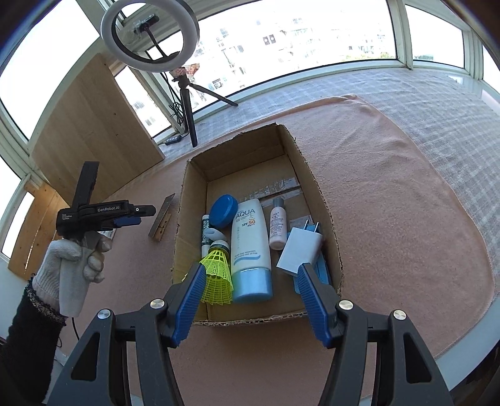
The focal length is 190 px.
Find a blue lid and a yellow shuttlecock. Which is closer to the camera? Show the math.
Blue lid: at (222, 212), depth: about 26.2 cm
Yellow shuttlecock: at (217, 292), depth: about 19.8 cm
Compare the depths: 19.8 < 26.2
Closer to the camera: yellow shuttlecock
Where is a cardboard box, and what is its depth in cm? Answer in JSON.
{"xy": [262, 164], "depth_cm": 32.0}
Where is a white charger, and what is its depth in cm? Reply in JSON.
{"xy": [302, 245], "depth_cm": 18.6}
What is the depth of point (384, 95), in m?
0.327
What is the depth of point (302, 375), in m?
0.146
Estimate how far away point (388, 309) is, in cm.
14.8
